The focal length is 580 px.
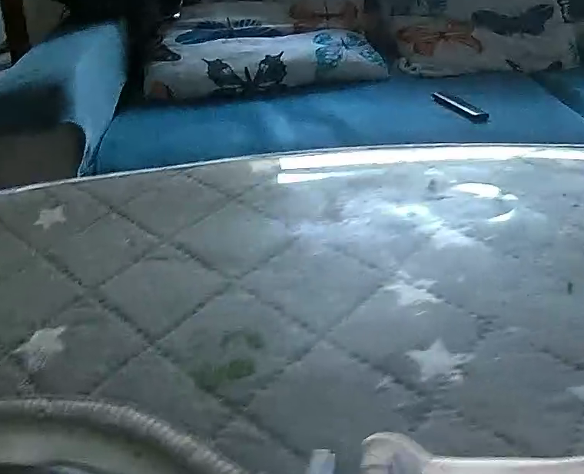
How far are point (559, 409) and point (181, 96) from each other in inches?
48.39

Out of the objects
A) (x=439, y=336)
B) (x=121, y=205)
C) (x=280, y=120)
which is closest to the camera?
(x=439, y=336)

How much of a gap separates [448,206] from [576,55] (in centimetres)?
156.8

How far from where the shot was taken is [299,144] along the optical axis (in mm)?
1097

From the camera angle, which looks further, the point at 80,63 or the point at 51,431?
the point at 80,63

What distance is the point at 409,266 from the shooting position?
0.275 meters

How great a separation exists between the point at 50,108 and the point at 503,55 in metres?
1.185

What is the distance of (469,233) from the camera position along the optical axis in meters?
0.297

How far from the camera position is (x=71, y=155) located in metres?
0.983

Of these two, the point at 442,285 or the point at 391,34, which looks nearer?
the point at 442,285

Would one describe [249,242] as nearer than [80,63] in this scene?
Yes

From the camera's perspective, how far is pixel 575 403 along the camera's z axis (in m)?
0.201

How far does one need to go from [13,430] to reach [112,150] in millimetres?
976

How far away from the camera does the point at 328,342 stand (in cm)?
23.8

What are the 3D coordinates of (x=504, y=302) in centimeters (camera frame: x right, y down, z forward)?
(9.9, 2.9, 25.2)

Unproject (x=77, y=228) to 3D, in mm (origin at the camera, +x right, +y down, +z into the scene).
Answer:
(-127, -8, 322)

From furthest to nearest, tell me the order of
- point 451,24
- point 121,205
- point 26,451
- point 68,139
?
1. point 451,24
2. point 68,139
3. point 121,205
4. point 26,451

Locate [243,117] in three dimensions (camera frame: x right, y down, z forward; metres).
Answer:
(-0.106, -0.258, 1.217)

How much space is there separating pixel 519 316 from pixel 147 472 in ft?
0.569

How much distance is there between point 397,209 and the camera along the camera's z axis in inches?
12.53

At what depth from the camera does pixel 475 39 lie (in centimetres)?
148.4

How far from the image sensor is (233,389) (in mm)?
220

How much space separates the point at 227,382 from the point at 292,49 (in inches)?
49.13
